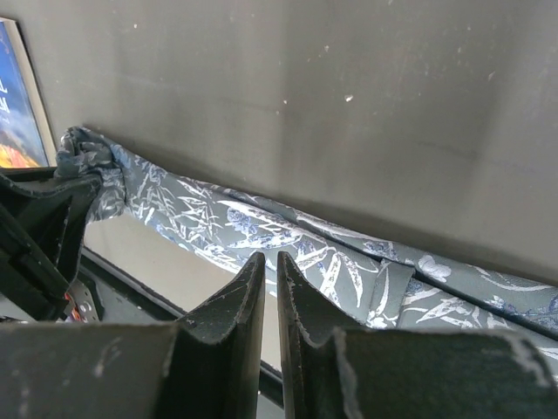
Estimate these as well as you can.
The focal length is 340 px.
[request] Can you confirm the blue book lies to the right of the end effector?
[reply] Nope
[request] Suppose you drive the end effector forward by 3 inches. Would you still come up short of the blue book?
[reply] Yep
